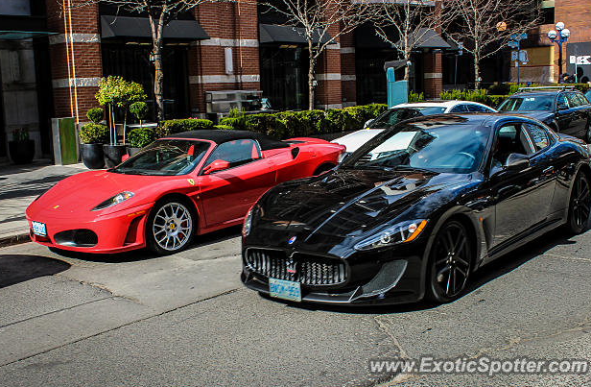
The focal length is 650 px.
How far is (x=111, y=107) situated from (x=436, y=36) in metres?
16.7

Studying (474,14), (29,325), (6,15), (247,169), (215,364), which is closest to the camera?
(215,364)

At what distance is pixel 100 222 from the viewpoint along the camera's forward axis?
23.5 ft

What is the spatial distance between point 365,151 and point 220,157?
7.47 feet

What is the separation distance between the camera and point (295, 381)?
13.5ft

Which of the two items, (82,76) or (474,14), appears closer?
(82,76)

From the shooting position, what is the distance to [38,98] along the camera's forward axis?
1872 cm

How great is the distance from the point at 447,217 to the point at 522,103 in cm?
1337

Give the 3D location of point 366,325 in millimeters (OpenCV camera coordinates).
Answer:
(546, 1017, 5026)

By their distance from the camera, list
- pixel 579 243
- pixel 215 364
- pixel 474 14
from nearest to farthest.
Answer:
pixel 215 364, pixel 579 243, pixel 474 14

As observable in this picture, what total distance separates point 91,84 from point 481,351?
15.0 meters

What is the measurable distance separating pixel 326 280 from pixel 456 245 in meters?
1.20

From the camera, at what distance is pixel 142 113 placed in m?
16.1

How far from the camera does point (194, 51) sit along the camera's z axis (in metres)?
20.2

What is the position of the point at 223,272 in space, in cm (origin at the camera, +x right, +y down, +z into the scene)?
(-77, 83, 687)

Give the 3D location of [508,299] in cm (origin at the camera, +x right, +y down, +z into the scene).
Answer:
(182, 90, 554)

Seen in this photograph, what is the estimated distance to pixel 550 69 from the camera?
2061 inches

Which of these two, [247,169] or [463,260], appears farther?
[247,169]

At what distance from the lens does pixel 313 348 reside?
4.62 metres

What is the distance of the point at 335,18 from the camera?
77.7 ft

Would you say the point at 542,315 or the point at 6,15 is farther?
the point at 6,15

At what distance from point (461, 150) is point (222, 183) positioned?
129 inches

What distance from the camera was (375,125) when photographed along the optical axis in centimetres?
1383
